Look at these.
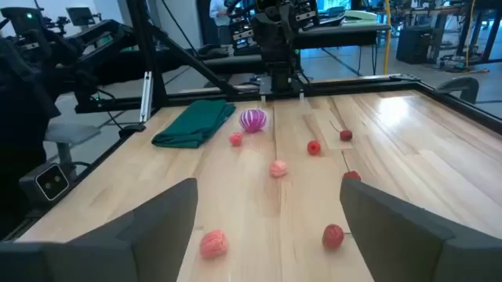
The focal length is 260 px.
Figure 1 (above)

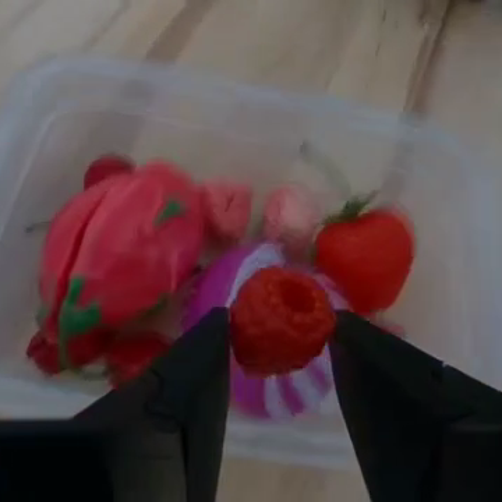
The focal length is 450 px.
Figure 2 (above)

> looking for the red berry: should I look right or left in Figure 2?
left
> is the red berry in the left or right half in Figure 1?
right
